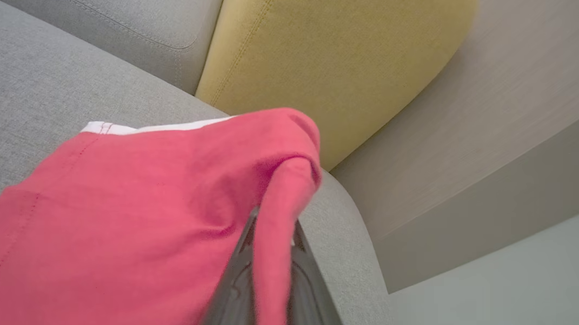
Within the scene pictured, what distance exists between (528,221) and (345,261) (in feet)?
1.211

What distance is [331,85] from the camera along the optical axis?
16.98 inches

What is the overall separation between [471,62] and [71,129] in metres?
0.530

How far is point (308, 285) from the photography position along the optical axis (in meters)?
0.063

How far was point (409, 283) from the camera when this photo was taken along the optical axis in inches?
23.81

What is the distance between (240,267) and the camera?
0.069m

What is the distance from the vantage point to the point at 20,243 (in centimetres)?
10.2

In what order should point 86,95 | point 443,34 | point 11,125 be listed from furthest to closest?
point 443,34
point 86,95
point 11,125

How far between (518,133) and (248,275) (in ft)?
1.365

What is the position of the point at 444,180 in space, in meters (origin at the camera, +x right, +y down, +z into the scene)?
(0.225, 0.027, 0.404)

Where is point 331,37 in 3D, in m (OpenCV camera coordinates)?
(0.056, -0.168, 0.384)

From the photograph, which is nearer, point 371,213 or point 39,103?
point 39,103

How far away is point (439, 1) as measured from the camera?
14.87 inches

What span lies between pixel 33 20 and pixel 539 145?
563 millimetres

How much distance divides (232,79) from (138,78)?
6.70 inches

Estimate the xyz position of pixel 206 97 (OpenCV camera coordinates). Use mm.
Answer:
(-145, -113, 468)

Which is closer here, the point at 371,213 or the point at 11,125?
the point at 11,125

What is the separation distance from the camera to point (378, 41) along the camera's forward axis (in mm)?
395

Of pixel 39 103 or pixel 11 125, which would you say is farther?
pixel 39 103

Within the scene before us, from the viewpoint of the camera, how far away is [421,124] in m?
0.474

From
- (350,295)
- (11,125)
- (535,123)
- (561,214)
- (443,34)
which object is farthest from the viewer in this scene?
(561,214)

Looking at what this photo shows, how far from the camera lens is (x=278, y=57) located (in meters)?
0.399

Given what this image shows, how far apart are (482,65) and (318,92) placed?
0.247m
